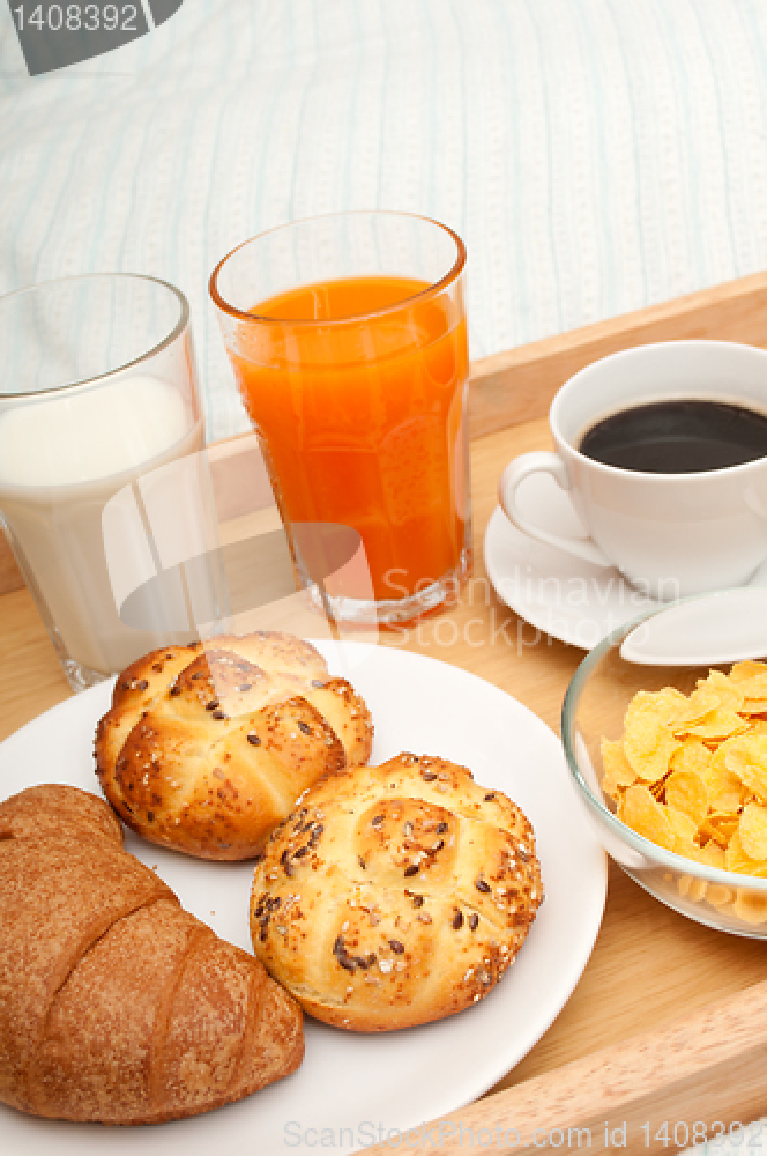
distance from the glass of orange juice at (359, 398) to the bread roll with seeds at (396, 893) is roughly 16.6 cm
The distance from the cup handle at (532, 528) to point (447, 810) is 13.3 cm.
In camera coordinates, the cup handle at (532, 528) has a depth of 57.2 cm.
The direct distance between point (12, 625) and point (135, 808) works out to 14.9 cm.
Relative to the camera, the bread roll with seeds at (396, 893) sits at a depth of 45.3 cm.
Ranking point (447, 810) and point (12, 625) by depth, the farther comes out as point (12, 625).
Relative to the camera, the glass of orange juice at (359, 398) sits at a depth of 54.4 cm.
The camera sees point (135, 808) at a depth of 49.5 cm.
